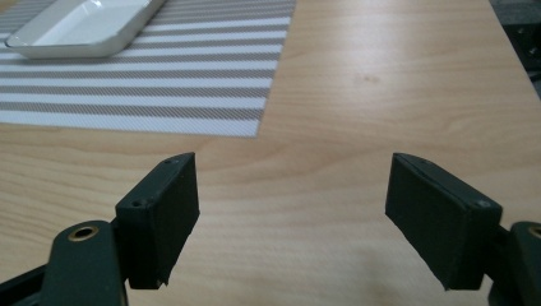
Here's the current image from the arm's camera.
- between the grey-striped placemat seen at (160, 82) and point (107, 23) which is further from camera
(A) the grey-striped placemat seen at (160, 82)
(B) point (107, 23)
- (B)
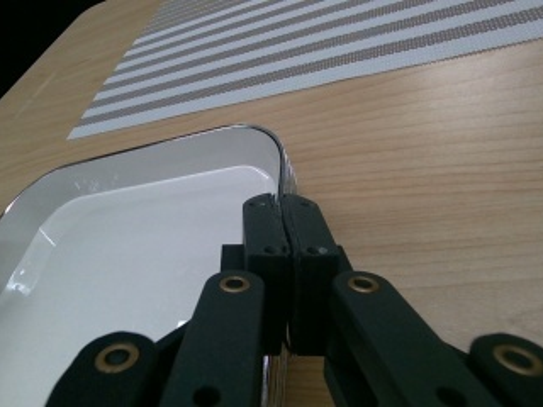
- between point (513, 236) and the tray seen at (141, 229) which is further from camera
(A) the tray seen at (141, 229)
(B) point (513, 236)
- (A)
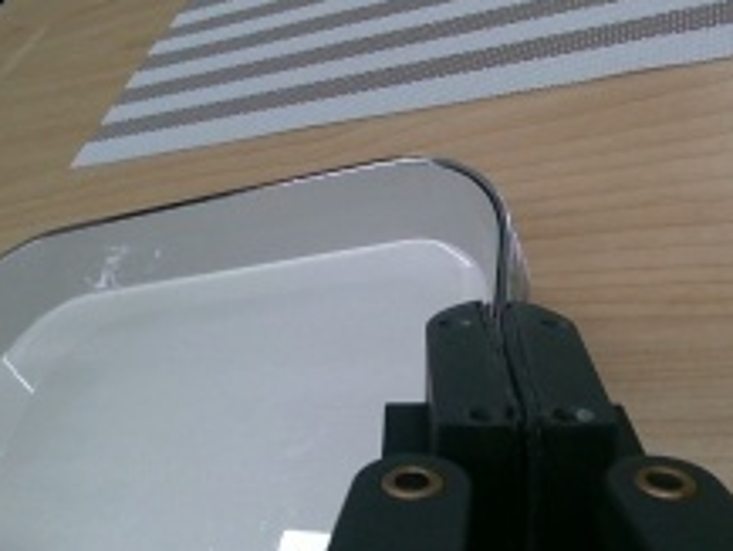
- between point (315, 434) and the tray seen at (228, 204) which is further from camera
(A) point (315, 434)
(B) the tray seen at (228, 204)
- (B)
